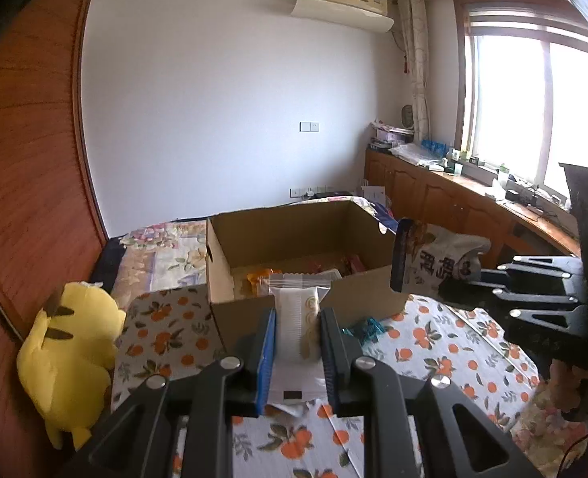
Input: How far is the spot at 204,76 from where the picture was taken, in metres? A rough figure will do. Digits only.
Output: 1.5
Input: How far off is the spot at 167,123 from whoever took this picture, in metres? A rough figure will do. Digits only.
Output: 1.6
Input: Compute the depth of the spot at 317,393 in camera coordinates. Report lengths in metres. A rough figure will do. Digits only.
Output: 0.1
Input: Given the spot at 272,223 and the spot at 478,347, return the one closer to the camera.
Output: spot at 478,347
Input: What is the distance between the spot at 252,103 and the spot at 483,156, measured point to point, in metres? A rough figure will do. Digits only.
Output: 1.9
